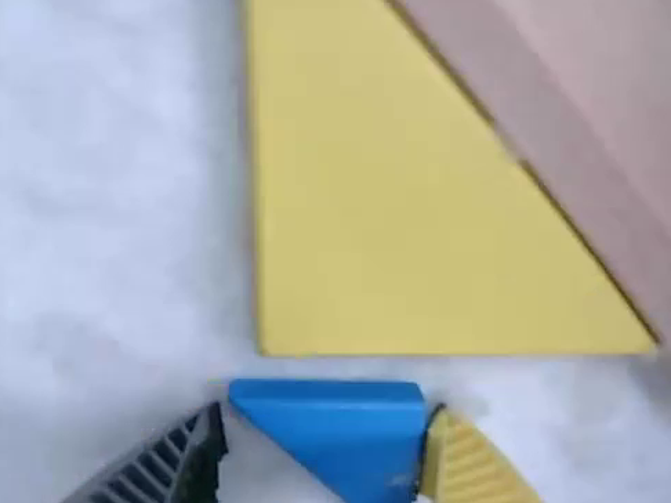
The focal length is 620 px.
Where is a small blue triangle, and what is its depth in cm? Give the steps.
Position in the image: (341, 449)
Endpoints: (311, 472), (387, 382)
Apparent size = √((387 - 311)² + (472 - 382)²) = 118 px
Real size ≈ 2.2 cm
Distance from the camera = focal length · real size / apparent size = 620 · 2.2 / 118 = 11.6 cm
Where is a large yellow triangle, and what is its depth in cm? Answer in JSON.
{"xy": [390, 221], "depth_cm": 9.2}
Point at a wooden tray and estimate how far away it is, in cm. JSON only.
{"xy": [583, 98], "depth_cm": 8.7}
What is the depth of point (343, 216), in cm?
9.1
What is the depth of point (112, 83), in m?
0.091
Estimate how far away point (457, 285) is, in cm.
9.6
